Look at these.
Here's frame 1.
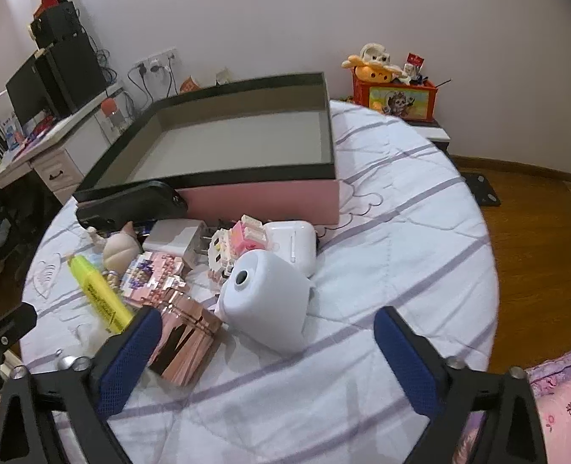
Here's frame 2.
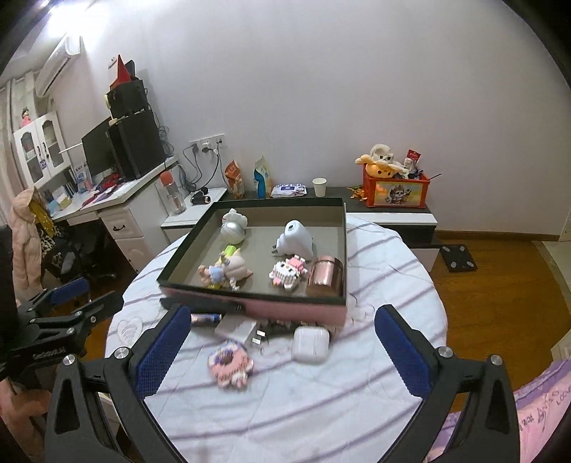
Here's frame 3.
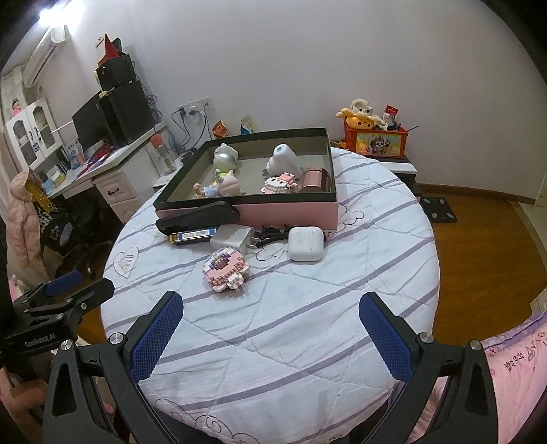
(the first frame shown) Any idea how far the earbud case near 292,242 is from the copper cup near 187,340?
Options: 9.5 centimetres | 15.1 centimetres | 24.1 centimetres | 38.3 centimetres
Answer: 9.5 centimetres
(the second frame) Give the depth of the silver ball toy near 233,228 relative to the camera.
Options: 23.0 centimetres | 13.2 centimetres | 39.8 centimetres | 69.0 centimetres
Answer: 39.8 centimetres
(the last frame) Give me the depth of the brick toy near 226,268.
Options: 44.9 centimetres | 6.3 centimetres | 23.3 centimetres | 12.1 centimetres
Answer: 23.3 centimetres
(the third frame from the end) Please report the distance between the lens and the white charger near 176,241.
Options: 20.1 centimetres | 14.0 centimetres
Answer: 20.1 centimetres
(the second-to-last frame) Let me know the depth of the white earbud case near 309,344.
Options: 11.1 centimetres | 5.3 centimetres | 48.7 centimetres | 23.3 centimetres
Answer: 23.3 centimetres
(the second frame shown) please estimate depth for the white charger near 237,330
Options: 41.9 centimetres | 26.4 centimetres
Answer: 26.4 centimetres
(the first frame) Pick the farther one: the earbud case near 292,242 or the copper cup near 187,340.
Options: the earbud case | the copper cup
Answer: the earbud case
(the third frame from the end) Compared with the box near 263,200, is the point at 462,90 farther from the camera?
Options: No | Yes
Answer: Yes
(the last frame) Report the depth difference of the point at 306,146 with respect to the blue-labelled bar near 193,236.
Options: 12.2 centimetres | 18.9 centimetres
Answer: 12.2 centimetres
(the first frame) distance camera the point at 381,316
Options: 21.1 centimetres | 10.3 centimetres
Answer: 10.3 centimetres
